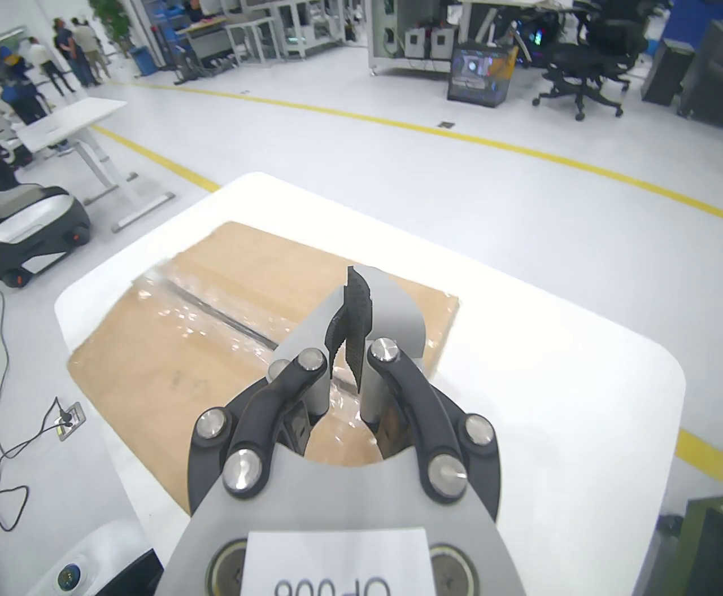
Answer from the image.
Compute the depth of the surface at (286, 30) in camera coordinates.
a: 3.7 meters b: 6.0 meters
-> a: 3.7 meters
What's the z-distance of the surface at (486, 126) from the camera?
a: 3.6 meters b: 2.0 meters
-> b: 2.0 meters
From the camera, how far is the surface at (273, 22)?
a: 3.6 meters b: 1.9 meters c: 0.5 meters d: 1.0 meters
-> a: 3.6 meters
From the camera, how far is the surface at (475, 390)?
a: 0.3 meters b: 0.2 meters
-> a: 0.3 meters
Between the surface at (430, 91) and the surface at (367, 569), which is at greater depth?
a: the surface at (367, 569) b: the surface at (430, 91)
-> b: the surface at (430, 91)
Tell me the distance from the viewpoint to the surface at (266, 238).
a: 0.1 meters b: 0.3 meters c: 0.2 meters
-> b: 0.3 meters
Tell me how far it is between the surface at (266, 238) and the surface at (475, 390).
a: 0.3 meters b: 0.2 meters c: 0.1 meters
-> a: 0.3 meters
